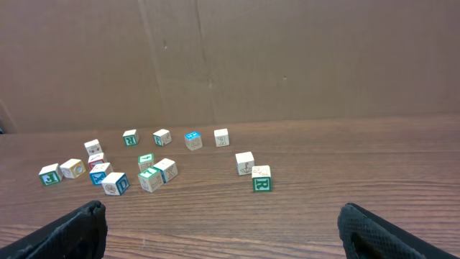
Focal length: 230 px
Of the blue-marked cube at [103, 169] and the small white-sided wooden cube at [245, 158], which is closer to the fingertips on the gripper?
Answer: The small white-sided wooden cube.
To bring the teal-lettered cube at [261, 171] to the blue-marked cube at [103, 169], should the robot move it toward the left or the right side of the image?
Answer: Left.
